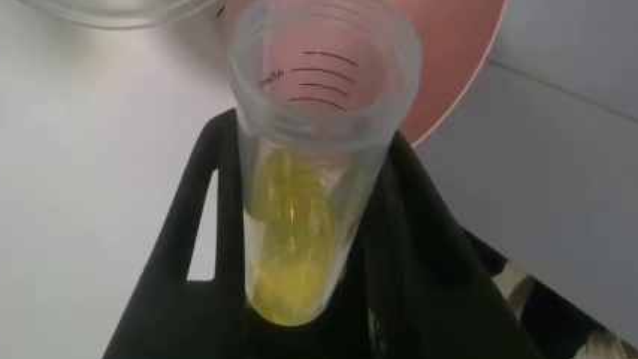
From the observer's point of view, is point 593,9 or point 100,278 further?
point 593,9

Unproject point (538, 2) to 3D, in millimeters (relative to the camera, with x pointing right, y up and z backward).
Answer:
(147, 120, -341)

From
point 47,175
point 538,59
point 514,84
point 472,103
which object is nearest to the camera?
point 47,175

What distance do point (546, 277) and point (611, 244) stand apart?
7.37 inches

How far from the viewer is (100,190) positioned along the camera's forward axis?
24.4 centimetres

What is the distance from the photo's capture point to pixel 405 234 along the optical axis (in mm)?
91

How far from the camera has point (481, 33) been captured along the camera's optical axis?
0.26m

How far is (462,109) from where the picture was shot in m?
0.52

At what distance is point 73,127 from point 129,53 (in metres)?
0.04

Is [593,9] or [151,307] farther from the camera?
[593,9]

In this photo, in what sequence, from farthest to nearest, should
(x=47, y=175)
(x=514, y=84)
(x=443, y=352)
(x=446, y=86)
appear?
(x=514, y=84)
(x=446, y=86)
(x=47, y=175)
(x=443, y=352)

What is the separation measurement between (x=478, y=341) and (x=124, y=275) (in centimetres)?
25.7

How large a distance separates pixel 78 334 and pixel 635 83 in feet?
1.27

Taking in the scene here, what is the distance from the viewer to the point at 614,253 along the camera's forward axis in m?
0.51

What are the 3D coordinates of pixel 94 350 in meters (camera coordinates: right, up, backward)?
(-0.145, -0.111, -0.304)

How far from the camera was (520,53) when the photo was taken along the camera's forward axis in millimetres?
392

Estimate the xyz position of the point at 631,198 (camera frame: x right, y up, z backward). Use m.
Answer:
(0.251, -0.014, -0.426)

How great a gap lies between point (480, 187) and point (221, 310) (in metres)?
0.59

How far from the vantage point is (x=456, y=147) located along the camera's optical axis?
593 mm

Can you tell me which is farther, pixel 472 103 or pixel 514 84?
pixel 472 103

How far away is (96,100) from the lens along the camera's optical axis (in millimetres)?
216

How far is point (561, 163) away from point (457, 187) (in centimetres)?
21.5

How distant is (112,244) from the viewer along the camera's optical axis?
268 millimetres
